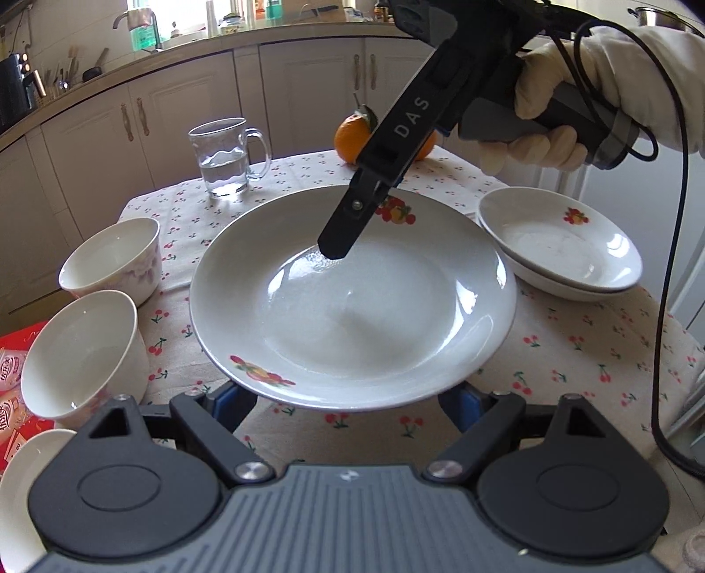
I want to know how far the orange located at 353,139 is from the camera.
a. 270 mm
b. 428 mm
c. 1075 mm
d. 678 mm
b

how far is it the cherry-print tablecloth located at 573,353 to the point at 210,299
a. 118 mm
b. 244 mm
b

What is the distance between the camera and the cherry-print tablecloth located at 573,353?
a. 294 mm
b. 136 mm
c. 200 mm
c

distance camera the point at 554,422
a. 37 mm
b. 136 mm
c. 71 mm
c

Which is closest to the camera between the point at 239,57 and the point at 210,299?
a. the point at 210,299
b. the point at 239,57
a

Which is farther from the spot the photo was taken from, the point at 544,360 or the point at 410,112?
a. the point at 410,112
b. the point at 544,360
b

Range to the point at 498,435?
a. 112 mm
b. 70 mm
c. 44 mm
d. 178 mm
b

